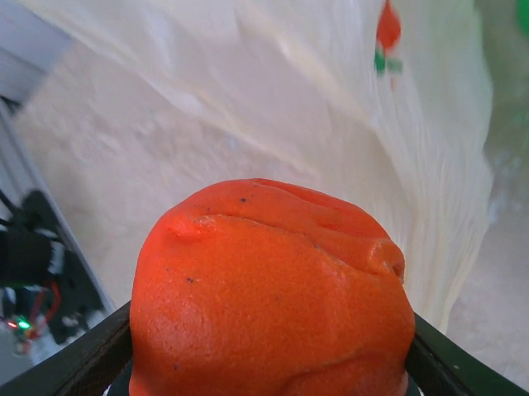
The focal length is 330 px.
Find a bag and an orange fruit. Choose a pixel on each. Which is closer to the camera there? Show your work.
Bag: pixel (366, 94), depth ≈ 28.0 cm
Orange fruit: pixel (269, 292), depth ≈ 6.4 cm
Compare the depths: 6.4 < 28.0
Closer to the camera: orange fruit
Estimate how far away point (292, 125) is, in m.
0.30
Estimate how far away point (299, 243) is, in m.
0.07
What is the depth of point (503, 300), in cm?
21.4
